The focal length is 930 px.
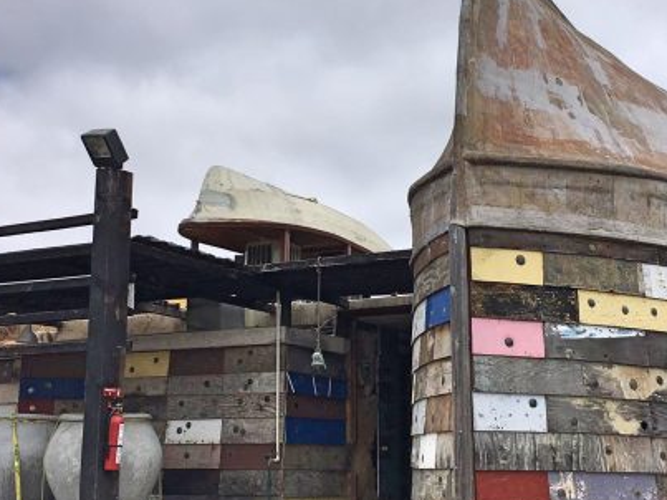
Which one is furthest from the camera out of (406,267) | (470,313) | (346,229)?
(346,229)

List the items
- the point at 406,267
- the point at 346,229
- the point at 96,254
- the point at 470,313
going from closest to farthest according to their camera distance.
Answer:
the point at 470,313 → the point at 96,254 → the point at 406,267 → the point at 346,229

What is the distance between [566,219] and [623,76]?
2112 mm

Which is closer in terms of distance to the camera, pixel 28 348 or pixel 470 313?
pixel 470 313

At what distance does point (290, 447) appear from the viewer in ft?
32.4

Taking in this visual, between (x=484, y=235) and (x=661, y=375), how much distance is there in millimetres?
1631

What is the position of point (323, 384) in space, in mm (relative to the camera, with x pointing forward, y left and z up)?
(10459, 106, -1505)

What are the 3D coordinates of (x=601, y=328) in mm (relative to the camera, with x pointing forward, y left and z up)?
(6523, -1893, -553)

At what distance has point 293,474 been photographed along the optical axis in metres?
9.85

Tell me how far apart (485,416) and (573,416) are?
0.63 meters

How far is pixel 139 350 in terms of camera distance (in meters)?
10.8

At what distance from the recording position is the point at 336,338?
10799 millimetres

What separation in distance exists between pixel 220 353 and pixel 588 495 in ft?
16.5

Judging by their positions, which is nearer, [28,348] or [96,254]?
[96,254]

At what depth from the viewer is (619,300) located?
6.63 meters

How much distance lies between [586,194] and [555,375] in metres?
1.37

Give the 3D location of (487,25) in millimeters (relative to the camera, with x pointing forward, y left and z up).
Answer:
(7207, -1209, 1760)

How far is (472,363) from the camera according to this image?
6.23m

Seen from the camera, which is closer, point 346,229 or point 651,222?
point 651,222

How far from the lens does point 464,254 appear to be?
6428 mm

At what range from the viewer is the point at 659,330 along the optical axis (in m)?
6.70

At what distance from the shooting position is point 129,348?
10831 mm

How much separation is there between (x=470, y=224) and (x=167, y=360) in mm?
5127
